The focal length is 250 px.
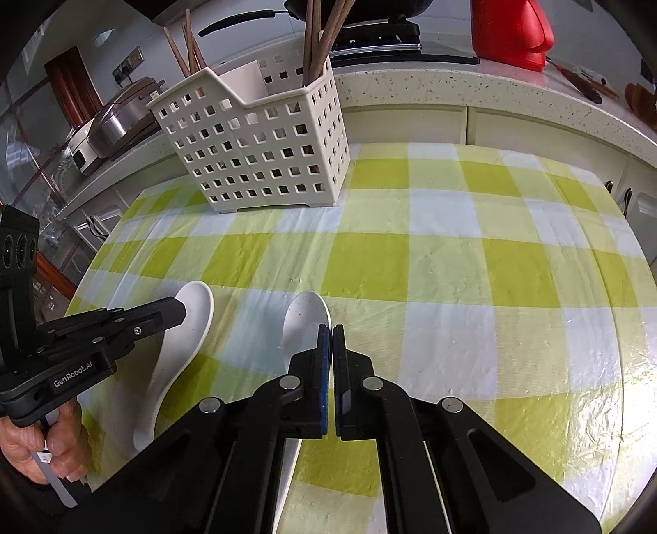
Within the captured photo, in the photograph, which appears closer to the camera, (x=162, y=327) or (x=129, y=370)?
(x=162, y=327)

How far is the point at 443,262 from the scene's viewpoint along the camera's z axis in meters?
0.161

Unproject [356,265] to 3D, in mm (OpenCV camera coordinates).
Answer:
(18, -4, 176)

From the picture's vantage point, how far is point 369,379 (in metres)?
0.081

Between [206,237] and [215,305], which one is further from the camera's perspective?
[206,237]

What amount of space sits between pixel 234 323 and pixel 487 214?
0.706ft

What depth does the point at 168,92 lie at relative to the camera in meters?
0.133

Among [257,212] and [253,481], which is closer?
[253,481]

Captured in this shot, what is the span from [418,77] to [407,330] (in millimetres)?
228

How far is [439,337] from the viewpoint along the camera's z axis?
133 mm

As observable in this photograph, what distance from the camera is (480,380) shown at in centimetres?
11.1

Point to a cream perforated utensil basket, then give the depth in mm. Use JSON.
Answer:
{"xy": [263, 164], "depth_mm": 190}

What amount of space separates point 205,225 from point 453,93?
0.298m

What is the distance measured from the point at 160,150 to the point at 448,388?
1.538ft

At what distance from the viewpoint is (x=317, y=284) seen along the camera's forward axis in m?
0.173

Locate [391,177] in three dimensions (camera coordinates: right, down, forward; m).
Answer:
(0.059, -0.091, 0.229)

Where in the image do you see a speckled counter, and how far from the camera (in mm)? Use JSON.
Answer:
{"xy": [451, 86], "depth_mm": 176}

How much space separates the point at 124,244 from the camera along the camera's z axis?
300 millimetres

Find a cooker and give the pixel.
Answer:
(110, 127)

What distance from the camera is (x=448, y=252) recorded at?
0.165m
